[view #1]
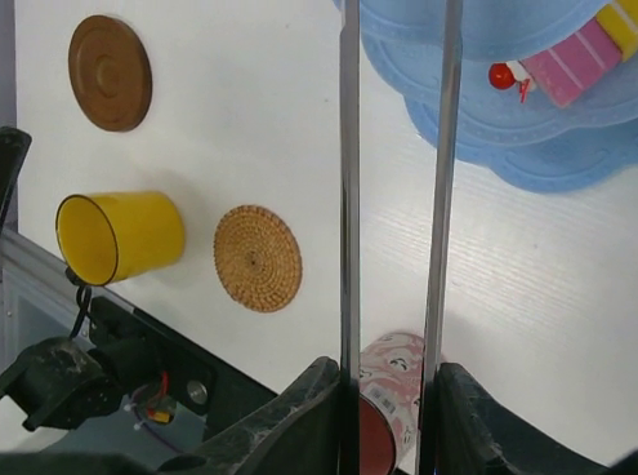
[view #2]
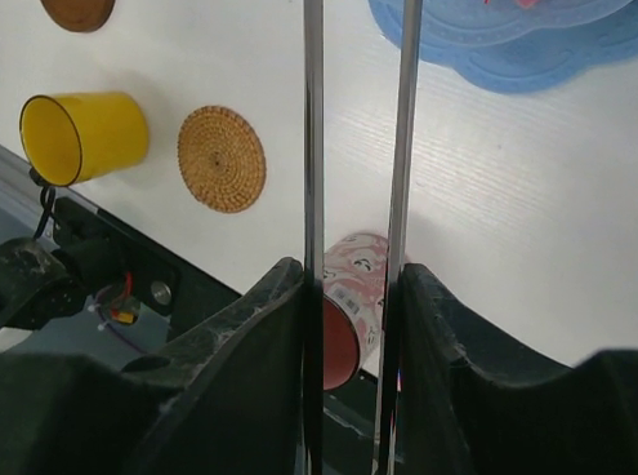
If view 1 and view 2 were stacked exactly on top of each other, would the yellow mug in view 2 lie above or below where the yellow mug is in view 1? above
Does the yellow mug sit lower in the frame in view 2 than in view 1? no
